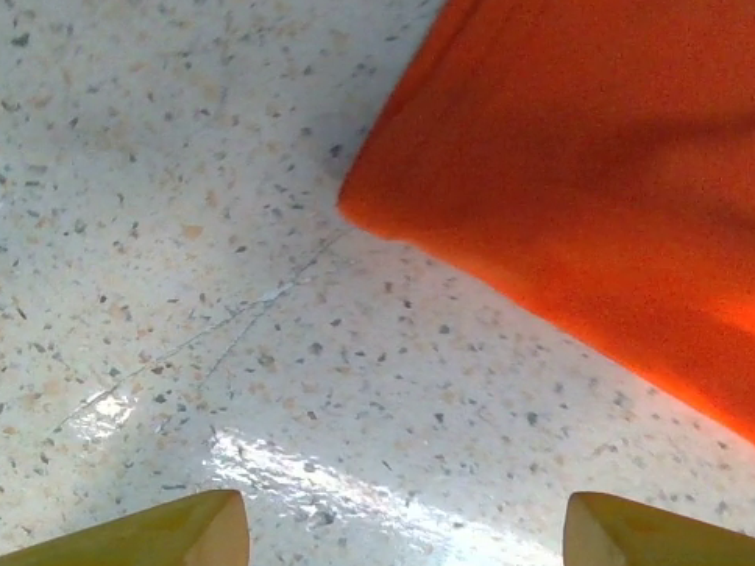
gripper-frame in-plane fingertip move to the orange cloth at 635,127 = right by 6.2 cm; up by 4.1 cm
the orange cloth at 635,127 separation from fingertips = 12.5 cm
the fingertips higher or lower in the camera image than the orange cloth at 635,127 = lower
